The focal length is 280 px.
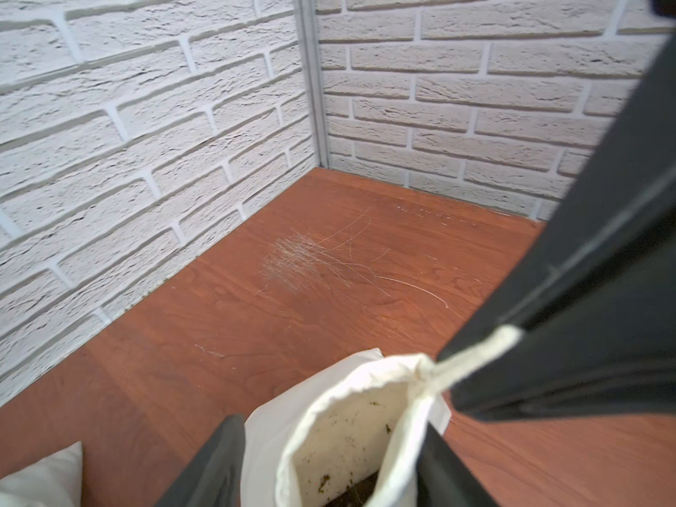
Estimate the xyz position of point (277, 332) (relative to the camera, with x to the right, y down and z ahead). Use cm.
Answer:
(-8.9, 10.8, 40.4)

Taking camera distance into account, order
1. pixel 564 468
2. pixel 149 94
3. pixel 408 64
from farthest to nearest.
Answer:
pixel 408 64, pixel 149 94, pixel 564 468

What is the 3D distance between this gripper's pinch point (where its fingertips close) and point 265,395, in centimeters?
28.2

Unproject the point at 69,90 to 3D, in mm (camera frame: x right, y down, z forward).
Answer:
(-340, -193, 349)

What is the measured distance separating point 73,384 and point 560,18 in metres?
0.820

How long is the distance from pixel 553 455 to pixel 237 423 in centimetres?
33.6

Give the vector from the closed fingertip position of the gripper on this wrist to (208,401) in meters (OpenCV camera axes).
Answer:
(-0.157, 0.119, 0.248)

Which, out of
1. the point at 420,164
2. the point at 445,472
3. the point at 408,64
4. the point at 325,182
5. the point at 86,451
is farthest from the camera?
the point at 325,182

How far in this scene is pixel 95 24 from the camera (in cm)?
35.3

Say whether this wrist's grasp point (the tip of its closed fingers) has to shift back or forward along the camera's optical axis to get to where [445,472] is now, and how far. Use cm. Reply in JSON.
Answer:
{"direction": "back", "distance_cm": 2.8}

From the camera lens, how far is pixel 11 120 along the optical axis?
0.316 metres

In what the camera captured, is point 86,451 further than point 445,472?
Yes

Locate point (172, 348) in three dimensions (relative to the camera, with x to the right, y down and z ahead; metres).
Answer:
(-0.242, 0.130, 0.399)

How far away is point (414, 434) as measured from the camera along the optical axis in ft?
0.260

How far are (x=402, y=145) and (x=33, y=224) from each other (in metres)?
0.644

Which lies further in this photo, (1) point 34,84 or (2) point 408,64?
(2) point 408,64

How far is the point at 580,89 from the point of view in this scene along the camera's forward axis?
0.437 meters

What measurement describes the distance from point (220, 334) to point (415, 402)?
1.287ft

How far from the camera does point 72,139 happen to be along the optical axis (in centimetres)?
36.3

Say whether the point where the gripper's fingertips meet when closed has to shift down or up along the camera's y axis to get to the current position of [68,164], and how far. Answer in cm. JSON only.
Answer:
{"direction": "up", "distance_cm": 16.4}

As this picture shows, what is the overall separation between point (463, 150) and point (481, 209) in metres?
0.116

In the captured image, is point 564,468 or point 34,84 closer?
point 564,468

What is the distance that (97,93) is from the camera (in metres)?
0.372

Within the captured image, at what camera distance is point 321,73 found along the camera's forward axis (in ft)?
2.177

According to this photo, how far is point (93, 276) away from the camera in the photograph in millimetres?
424

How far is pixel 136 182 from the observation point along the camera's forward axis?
43.9 centimetres

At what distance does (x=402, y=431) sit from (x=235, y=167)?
59.2cm
